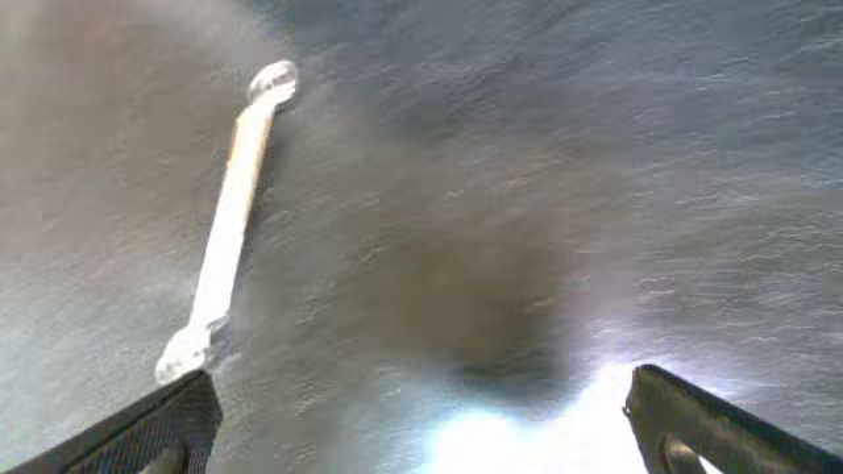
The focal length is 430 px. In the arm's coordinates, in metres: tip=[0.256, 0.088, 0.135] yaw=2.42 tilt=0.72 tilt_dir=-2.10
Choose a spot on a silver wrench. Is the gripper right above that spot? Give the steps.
Silver wrench: pixel (232, 225)
Spot straight below the gripper: (468, 367)
Gap right in the image ≈ -0.144 m
Gap up in the image ≈ 0.079 m
Image right, in the arm's axes = (cos(yaw), sin(yaw)) = (cos(2.42), sin(2.42)) = (-0.751, 0.661)
Image up, in the arm's axes = (-sin(yaw), cos(yaw)) = (-0.661, -0.751)
Move = gap right × image right + gap up × image up = -0.144 × (-0.751, 0.661) + 0.079 × (-0.661, -0.751) = (0.056, -0.155) m
Goal = tip + move = (0.256, 0.088) + (0.056, -0.155) = (0.312, -0.067) m
Length of the move = √(0.056² + (-0.155)²) = 0.165 m
Lined up (within 0.02 m)? 0.165 ≥ 0.02, so no
